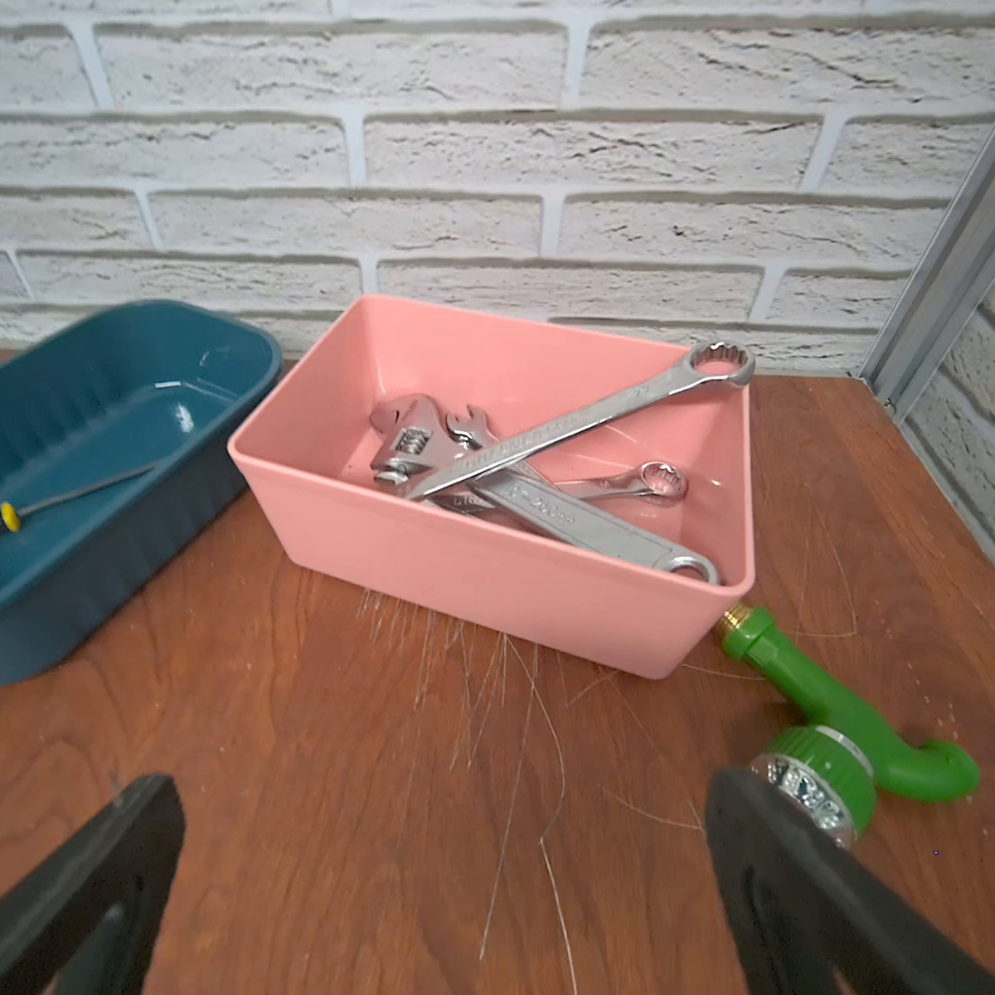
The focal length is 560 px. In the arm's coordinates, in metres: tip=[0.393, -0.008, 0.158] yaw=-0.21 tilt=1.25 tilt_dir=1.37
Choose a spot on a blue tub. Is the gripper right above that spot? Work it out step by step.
Blue tub: at (21, 483)
Where the gripper would land: (469, 956)
Gap right in the image ≈ -0.295 m
Gap up in the image ≈ 0.234 m
Image right, in the arm's axes = (cos(yaw), sin(yaw)) = (cos(-0.21), sin(-0.21)) = (0.978, -0.208)
Image up, in the arm's axes = (-sin(yaw), cos(yaw)) = (0.208, 0.978)
Move = gap right × image right + gap up × image up = -0.295 × (0.978, -0.208) + 0.234 × (0.208, 0.978) = (-0.240, 0.290) m
Goal = tip + move = (0.393, -0.008) + (-0.240, 0.290) = (0.153, 0.282) m
Length of the move = √((-0.240)² + 0.290²) = 0.376 m
Lined up (within 0.02 m)? 0.376 ≥ 0.02, so no
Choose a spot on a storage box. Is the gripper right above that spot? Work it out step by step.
Storage box: at (497, 602)
Where the gripper would land: (469, 956)
Gap right in the image ≈ 0.015 m
Gap up in the image ≈ 0.122 m
Image right, in the arm's axes = (cos(yaw), sin(yaw)) = (cos(-0.21), sin(-0.21)) = (0.978, -0.208)
Image up, in the arm's axes = (-sin(yaw), cos(yaw)) = (0.208, 0.978)
Move = gap right × image right + gap up × image up = 0.015 × (0.978, -0.208) + 0.122 × (0.208, 0.978) = (0.040, 0.116) m
Goal = tip + move = (0.393, -0.008) + (0.040, 0.116) = (0.433, 0.108) m
Length of the move = √(0.040² + 0.116²) = 0.123 m
Lined up (within 0.02 m)? 0.123 ≥ 0.02, so no
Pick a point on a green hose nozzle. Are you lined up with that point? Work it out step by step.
Green hose nozzle: at (829, 720)
Where the gripper would land: (469, 956)
Gap right in the image ≈ 0.156 m
Gap up in the image ≈ 0.074 m
Image right, in the arm's axes = (cos(yaw), sin(yaw)) = (cos(-0.21), sin(-0.21)) = (0.978, -0.208)
Image up, in the arm's axes = (-sin(yaw), cos(yaw)) = (0.208, 0.978)
Move = gap right × image right + gap up × image up = 0.156 × (0.978, -0.208) + 0.074 × (0.208, 0.978) = (0.168, 0.040) m
Goal = tip + move = (0.393, -0.008) + (0.168, 0.040) = (0.561, 0.032) m
Length of the move = √(0.168² + 0.040²) = 0.173 m
Lined up (within 0.02 m)? 0.173 ≥ 0.02, so no
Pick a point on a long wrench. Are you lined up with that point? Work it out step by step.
Long wrench: at (575, 429)
Where the gripper would land: (469, 956)
Gap right in the image ≈ 0.067 m
Gap up in the image ≈ 0.232 m
Image right, in the arm's axes = (cos(yaw), sin(yaw)) = (cos(-0.21), sin(-0.21)) = (0.978, -0.208)
Image up, in the arm's axes = (-sin(yaw), cos(yaw)) = (0.208, 0.978)
Move = gap right × image right + gap up × image up = 0.067 × (0.978, -0.208) + 0.232 × (0.208, 0.978) = (0.114, 0.213) m
Goal = tip + move = (0.393, -0.008) + (0.114, 0.213) = (0.507, 0.205) m
Length of the move = √(0.114² + 0.213²) = 0.242 m
Lined up (within 0.02 m)? 0.242 ≥ 0.02, so no
